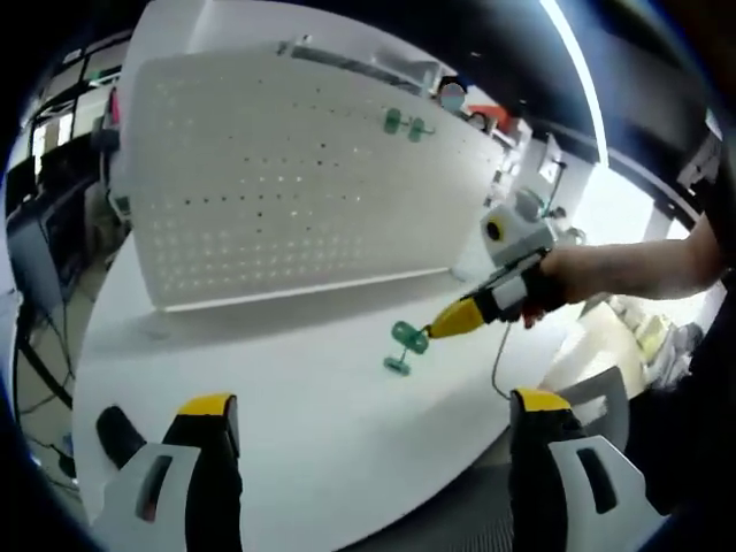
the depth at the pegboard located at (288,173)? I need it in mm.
Roughly 291 mm
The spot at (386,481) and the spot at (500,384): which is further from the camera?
The spot at (500,384)
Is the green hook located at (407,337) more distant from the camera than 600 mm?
No
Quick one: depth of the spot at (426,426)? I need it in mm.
Roughly 272 mm
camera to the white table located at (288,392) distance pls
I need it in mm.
Roughly 269 mm
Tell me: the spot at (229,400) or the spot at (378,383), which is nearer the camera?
The spot at (229,400)
